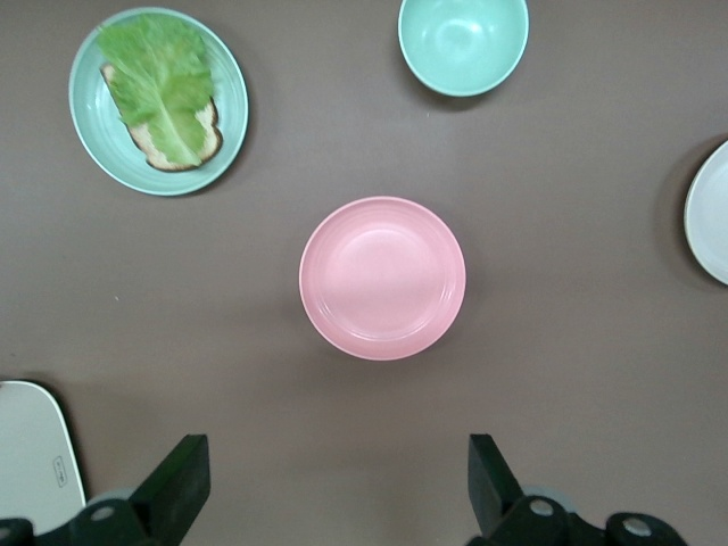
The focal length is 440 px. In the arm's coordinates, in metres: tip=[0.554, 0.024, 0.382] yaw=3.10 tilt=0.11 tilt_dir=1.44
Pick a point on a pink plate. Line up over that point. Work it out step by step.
Pink plate: at (382, 264)
Where the gripper would land: (362, 266)
Error right in the picture ≈ 0.025 m
Error up in the picture ≈ 0.003 m
Picture right, in the arm's axes = (cos(yaw), sin(yaw)) = (cos(3.10), sin(3.10)) = (-0.999, 0.042)
Picture up, in the arm's axes = (-sin(yaw), cos(yaw)) = (-0.042, -0.999)
Move = error right * picture right + error up * picture up = 0.025 * (-0.999, 0.042) + 0.003 * (-0.042, -0.999) = (-0.025, -0.002) m
Target = tip + move = (0.554, 0.024) + (-0.025, -0.002) = (0.529, 0.022) m
Length of the move = sqrt((-0.025)^2 + (-0.002)^2) = 0.025 m
Lined up before the move (within 0.02 m)? 0.025 >= 0.02, so no
